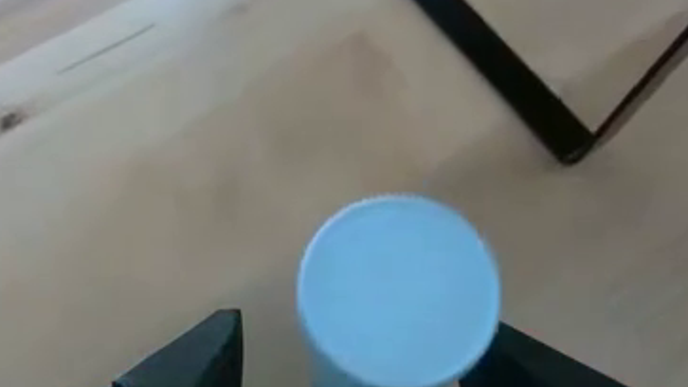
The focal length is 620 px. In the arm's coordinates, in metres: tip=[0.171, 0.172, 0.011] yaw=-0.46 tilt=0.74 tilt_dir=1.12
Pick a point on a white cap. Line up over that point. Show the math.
White cap: at (397, 298)
Going straight down, the gripper lands at: (362, 342)
Error right in the picture ≈ 0.002 m
Error up in the picture ≈ -0.002 m
Picture right, in the arm's axes = (cos(yaw), sin(yaw)) = (cos(-0.46), sin(-0.46)) = (0.896, -0.444)
Picture up, in the arm's axes = (-sin(yaw), cos(yaw)) = (0.444, 0.896)
Move = error right × picture right + error up × picture up = 0.002 × (0.896, -0.444) + (-0.002) × (0.444, 0.896) = (0.001, -0.003) m
Goal = tip + move = (0.171, 0.172) + (0.001, -0.003) = (0.172, 0.169) m
Distance to move = √(0.001² + (-0.003)²) = 0.003 m
Lined up before the move (within 0.02 m)? 0.003 < 0.02, so yes
